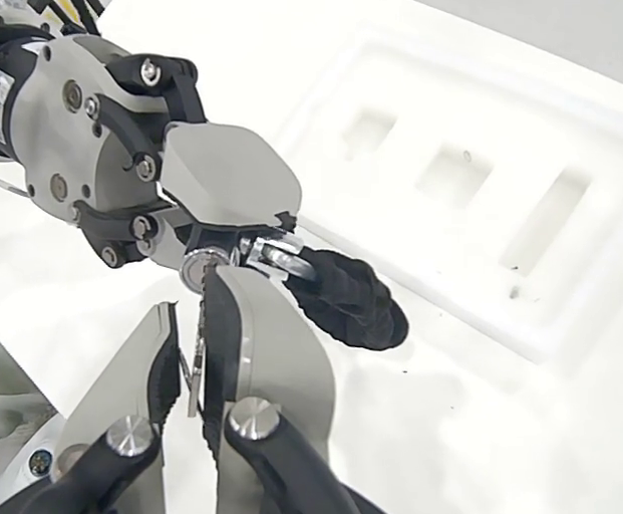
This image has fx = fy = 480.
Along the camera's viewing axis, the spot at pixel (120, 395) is 91 mm out.
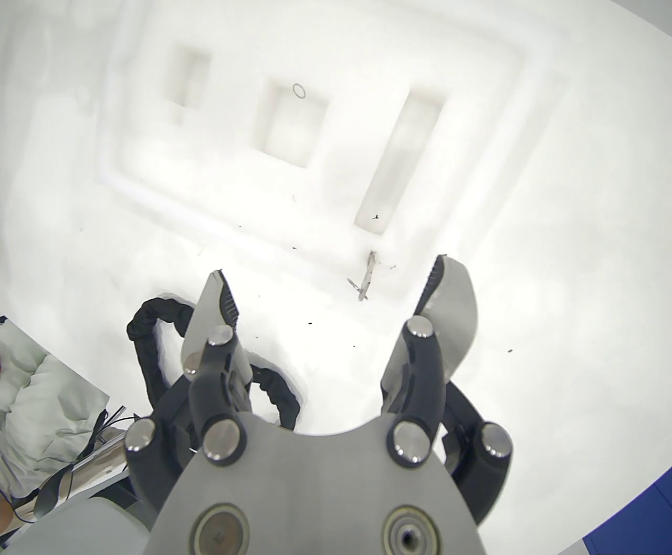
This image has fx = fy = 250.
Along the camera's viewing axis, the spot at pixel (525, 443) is 231 mm out.
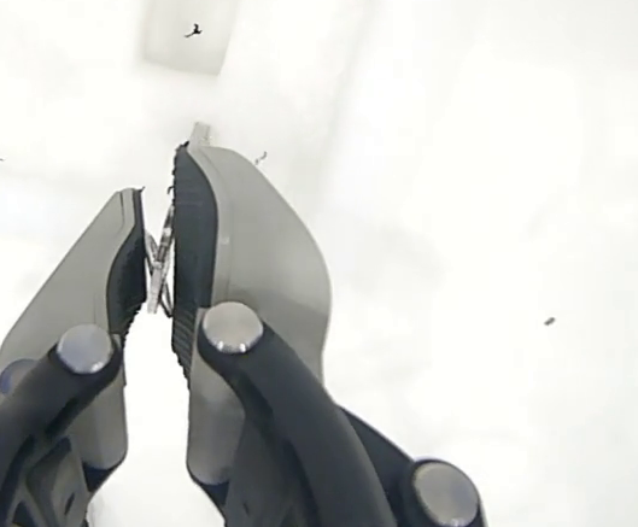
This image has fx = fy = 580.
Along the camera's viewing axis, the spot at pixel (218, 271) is 96 mm out.
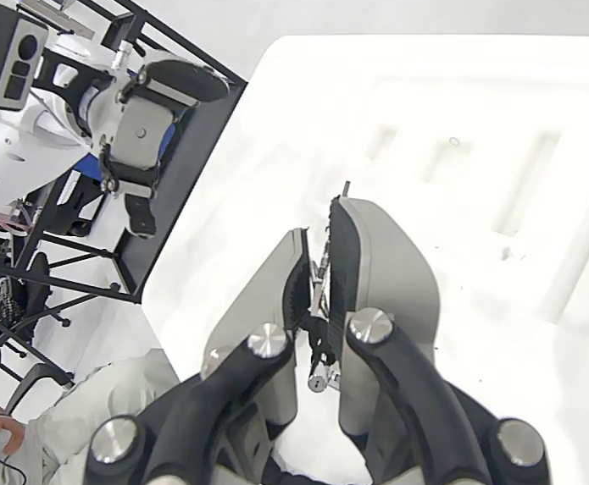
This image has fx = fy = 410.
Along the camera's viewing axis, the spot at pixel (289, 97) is 655 mm out.
